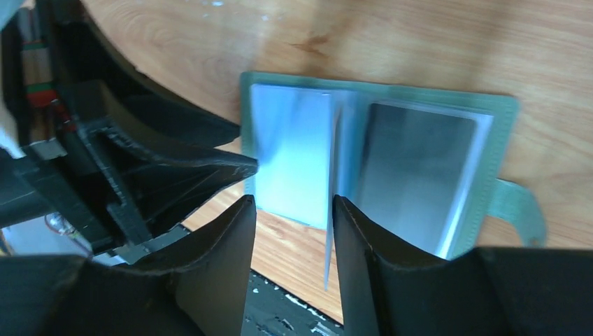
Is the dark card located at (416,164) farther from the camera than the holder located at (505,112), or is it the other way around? the dark card
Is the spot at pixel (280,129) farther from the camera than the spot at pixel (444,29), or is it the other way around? the spot at pixel (280,129)
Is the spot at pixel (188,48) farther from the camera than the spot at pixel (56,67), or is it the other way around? the spot at pixel (188,48)
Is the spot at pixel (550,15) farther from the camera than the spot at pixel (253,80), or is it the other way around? the spot at pixel (253,80)
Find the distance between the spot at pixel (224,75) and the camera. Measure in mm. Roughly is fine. 215 mm
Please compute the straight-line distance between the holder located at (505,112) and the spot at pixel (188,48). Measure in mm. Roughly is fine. 205 mm
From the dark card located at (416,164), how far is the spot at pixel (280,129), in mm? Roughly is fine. 87 mm
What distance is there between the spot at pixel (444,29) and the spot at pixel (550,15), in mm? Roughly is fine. 39 mm
